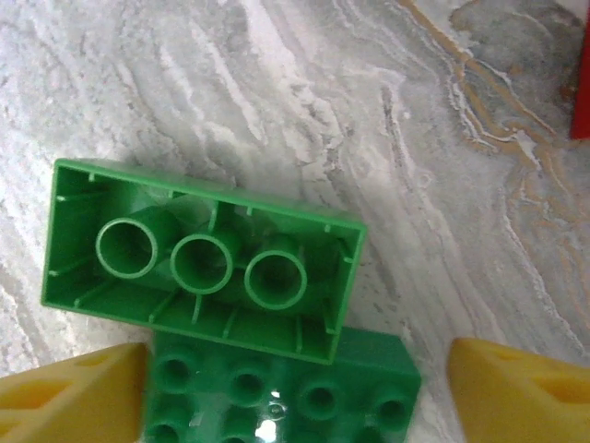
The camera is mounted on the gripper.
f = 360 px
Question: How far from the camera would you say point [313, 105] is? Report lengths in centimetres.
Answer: Around 9.0 centimetres.

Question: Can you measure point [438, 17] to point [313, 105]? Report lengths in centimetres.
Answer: It's about 3.7 centimetres.

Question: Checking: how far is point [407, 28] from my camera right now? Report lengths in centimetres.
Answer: About 8.7 centimetres.

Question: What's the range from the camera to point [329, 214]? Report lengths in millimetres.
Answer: Roughly 80 millimetres from the viewpoint.

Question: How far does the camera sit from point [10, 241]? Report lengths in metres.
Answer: 0.097 metres.

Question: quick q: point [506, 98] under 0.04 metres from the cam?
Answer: Nope.

